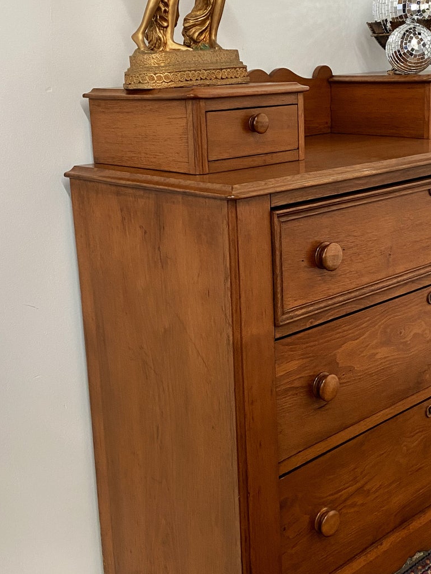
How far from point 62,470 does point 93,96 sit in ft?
2.61

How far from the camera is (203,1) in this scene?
1563mm

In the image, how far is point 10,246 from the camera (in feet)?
5.20

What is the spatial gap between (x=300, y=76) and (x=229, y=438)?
1.04 m

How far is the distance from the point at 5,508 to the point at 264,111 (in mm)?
961

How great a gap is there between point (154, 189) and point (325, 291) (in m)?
0.35

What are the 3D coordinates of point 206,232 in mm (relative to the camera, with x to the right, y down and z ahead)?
(-15, -89, 1285)

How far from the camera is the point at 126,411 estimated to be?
63.5 inches

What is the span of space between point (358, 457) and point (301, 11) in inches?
44.3

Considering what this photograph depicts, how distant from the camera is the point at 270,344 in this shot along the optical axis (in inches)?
52.4

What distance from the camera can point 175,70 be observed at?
4.89 ft

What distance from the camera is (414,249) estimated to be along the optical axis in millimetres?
1573

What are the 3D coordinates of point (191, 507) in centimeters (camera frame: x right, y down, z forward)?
(-4, 41, 149)

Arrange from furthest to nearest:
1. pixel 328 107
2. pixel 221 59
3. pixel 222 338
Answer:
pixel 328 107
pixel 221 59
pixel 222 338

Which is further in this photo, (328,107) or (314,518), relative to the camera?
(328,107)

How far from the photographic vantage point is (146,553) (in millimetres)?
1652

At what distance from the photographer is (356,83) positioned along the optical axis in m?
1.94

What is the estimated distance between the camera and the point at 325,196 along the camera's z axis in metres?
1.37

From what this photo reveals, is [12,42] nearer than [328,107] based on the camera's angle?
Yes

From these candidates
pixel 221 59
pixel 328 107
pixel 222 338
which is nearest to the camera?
pixel 222 338

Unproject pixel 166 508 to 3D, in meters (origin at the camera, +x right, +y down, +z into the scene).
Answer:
(-0.09, 0.43, 1.56)
